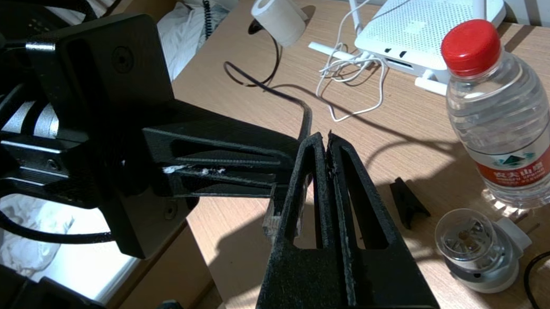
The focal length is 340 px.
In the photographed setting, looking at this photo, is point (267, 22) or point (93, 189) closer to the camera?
point (93, 189)

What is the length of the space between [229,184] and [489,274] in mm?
256

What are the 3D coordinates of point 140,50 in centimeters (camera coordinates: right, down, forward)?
(-6.0, -4.6, 15.5)

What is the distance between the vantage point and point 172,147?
0.147 metres

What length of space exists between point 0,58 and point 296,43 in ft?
2.039

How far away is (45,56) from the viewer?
127mm

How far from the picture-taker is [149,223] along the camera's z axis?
17.7 cm

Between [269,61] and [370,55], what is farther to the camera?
[269,61]

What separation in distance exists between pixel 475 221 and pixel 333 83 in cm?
37.4

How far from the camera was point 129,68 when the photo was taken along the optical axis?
0.151 metres

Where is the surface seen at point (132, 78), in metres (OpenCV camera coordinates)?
(-0.063, -0.033, 0.154)

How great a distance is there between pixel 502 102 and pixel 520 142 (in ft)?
0.131

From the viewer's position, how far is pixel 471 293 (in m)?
0.309

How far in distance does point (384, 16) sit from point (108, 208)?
52.2 centimetres

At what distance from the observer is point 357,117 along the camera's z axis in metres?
0.515

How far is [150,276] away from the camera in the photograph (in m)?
1.358

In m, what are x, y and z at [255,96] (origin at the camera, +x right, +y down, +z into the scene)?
(-0.044, -0.127, 0.746)

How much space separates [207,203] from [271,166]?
21.33 inches

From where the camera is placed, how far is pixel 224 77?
0.894 metres

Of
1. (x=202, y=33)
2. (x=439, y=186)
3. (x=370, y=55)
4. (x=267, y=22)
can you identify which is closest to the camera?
(x=439, y=186)

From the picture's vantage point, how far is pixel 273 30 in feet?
2.463

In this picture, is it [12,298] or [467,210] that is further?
[12,298]

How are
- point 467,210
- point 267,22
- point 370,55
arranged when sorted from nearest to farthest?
point 467,210
point 370,55
point 267,22
